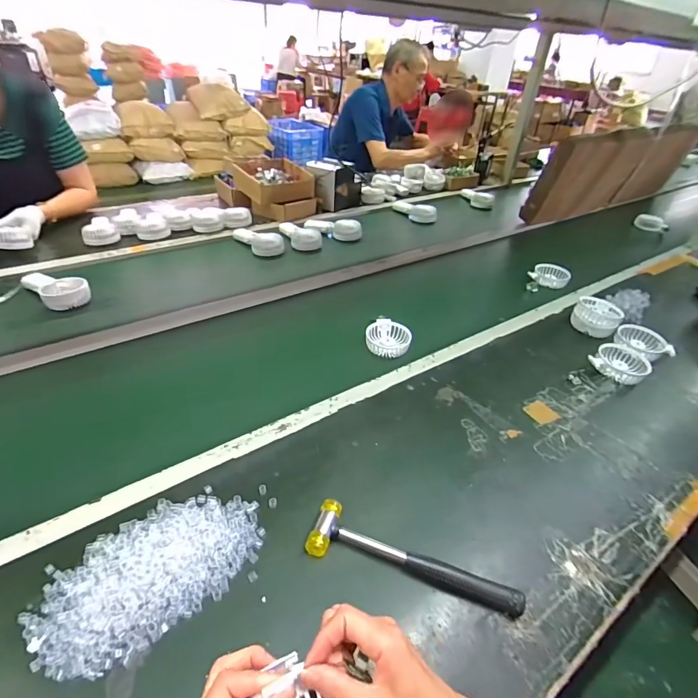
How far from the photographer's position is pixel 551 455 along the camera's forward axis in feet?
1.980

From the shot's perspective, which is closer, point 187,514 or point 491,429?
point 187,514

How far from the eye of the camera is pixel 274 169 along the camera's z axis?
1374 mm

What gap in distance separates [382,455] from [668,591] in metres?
1.086

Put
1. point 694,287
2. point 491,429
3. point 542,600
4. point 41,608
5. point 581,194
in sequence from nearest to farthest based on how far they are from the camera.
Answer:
point 41,608
point 542,600
point 491,429
point 694,287
point 581,194

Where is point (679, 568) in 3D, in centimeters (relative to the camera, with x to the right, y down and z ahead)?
(89.9, 59.9, 109.8)

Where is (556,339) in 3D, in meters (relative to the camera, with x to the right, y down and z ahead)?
(0.427, -0.020, 0.829)

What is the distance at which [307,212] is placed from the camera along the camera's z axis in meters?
1.360

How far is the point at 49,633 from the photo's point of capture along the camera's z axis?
378 mm

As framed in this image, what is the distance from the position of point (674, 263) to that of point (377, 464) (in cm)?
130.4

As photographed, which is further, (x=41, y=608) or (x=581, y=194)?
(x=581, y=194)

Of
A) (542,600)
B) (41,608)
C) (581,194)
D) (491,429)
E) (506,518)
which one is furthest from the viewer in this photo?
(581,194)

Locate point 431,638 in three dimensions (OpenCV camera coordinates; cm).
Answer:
(8.4, 29.3, 40.8)

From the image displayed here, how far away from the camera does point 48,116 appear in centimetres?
112.0

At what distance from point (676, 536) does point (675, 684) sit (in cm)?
78.3

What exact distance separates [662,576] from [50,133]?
2102mm

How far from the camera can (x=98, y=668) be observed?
363mm

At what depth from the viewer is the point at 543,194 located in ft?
4.194

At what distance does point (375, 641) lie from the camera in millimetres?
302

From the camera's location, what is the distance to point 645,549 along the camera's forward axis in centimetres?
50.5

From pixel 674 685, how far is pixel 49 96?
219.6 cm

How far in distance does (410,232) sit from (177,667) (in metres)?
1.315

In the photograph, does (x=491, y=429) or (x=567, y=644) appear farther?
(x=491, y=429)
